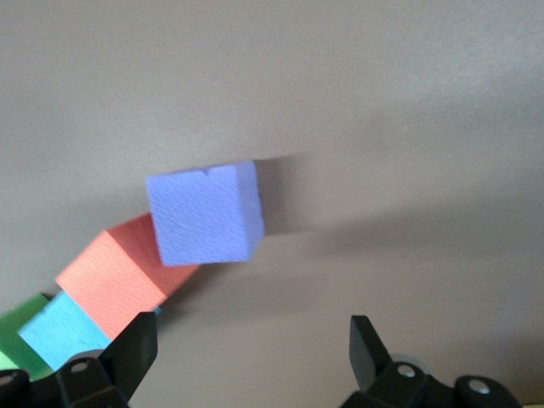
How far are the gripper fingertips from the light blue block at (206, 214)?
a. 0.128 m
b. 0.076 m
b.
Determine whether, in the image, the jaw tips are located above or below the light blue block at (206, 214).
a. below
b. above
a.
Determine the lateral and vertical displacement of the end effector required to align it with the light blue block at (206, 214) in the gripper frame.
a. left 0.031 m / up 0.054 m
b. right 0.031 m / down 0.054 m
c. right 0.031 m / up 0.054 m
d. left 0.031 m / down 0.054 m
a.
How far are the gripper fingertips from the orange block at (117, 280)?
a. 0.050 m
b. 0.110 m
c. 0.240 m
b.
